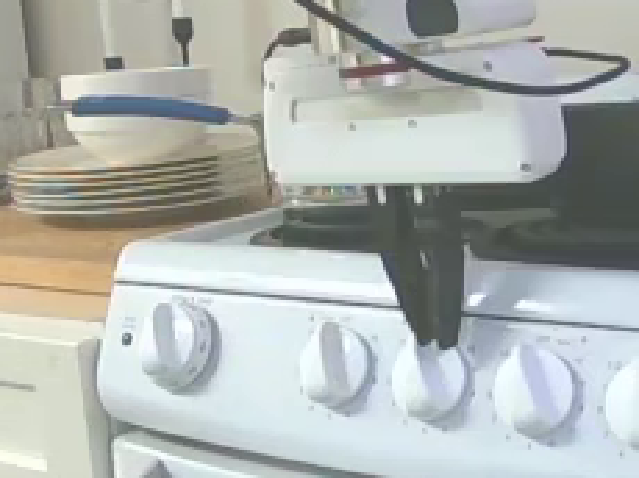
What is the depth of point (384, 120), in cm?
62.3
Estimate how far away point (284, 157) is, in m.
0.676
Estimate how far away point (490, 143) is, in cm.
58.2
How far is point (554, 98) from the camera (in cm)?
58.7
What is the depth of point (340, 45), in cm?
59.8
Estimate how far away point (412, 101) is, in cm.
61.2
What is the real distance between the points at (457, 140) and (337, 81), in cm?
8.9
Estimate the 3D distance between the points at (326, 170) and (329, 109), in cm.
3.7
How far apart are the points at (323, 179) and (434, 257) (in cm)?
8.6
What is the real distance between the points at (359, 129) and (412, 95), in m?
0.044
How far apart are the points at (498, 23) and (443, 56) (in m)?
0.035
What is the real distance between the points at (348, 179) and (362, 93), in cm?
5.3
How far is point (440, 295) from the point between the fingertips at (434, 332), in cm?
2.8
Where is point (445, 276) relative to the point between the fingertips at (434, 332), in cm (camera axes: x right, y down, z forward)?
0.7, -3.4, -1.4
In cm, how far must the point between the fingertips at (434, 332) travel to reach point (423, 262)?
4.8
